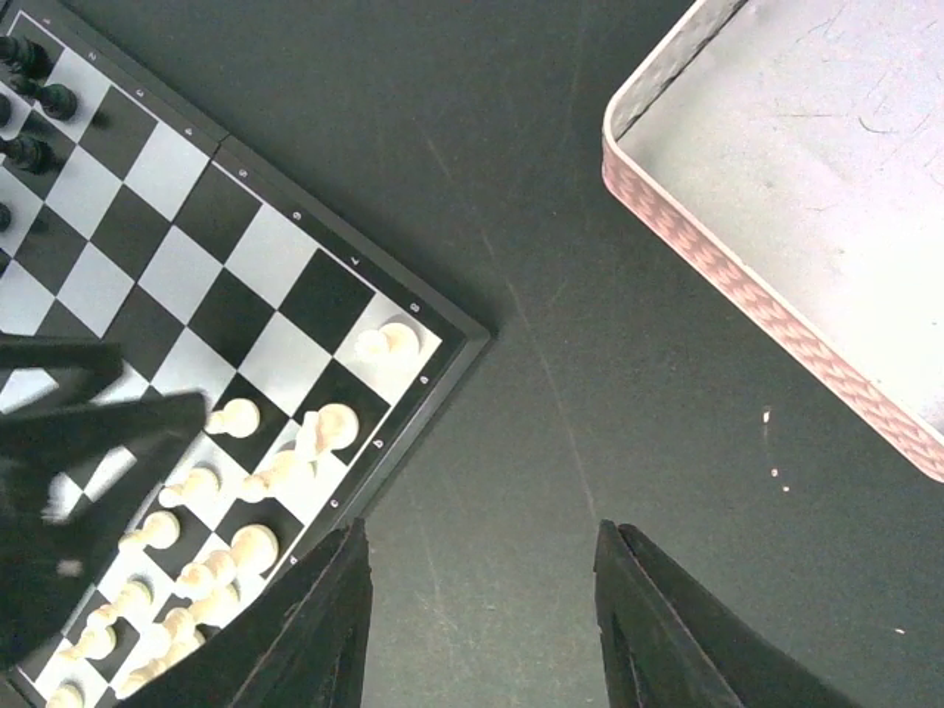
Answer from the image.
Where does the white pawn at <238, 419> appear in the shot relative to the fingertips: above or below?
Above
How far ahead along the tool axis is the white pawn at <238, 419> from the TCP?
13.0 cm
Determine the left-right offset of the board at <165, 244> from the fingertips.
13.6 cm to the left
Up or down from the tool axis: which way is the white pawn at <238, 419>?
Down
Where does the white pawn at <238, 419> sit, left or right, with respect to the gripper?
Left
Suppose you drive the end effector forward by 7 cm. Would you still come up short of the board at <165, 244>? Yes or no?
Yes
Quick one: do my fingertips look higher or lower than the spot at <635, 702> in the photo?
Higher
